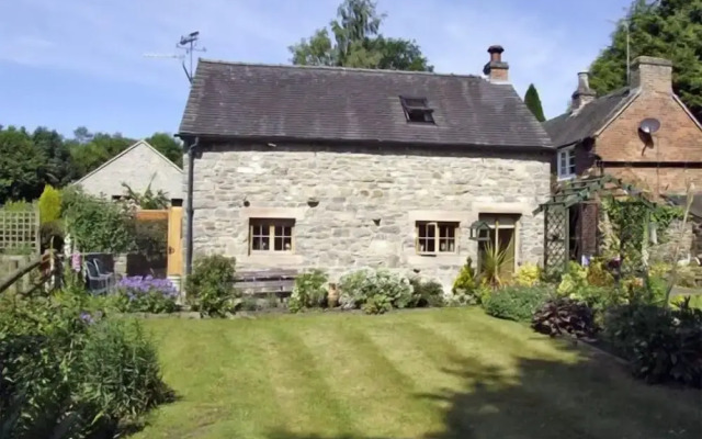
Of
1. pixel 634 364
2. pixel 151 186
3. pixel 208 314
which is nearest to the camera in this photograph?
pixel 634 364

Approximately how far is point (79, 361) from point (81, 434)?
1.25 metres

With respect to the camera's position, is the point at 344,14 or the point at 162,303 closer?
the point at 162,303

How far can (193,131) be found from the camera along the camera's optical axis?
1392 centimetres

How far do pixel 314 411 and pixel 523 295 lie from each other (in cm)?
661

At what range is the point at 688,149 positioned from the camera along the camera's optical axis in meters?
21.0

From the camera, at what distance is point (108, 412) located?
6246mm

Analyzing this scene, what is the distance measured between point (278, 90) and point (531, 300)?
7.94 m

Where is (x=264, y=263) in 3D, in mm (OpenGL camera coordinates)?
(-1864, -962, -14172)

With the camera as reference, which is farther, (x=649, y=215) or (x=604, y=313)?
(x=649, y=215)

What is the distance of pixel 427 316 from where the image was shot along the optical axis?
12570 millimetres

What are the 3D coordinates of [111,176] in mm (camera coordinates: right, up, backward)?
(-11495, 2078, -31391)

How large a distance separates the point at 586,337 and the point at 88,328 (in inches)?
286

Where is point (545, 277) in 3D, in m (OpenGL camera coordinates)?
(4.29, -1.27, -14.41)

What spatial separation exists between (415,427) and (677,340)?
11.4 ft

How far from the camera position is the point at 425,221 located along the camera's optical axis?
1488 cm

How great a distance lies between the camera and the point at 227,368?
28.4ft

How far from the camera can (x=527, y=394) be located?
7309 mm

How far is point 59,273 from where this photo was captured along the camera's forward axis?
43.5 feet

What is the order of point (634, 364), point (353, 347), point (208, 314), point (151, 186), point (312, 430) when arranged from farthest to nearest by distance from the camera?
point (151, 186) > point (208, 314) > point (353, 347) > point (634, 364) > point (312, 430)

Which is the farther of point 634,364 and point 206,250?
point 206,250

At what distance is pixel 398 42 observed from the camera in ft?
128

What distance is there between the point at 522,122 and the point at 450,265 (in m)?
4.09
